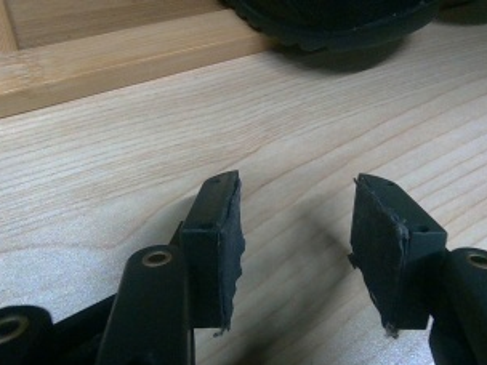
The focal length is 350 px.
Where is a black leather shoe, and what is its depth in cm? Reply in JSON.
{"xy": [335, 24], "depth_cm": 12.5}
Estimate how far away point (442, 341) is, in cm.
6.6
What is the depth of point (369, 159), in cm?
13.3
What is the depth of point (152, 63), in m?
0.134
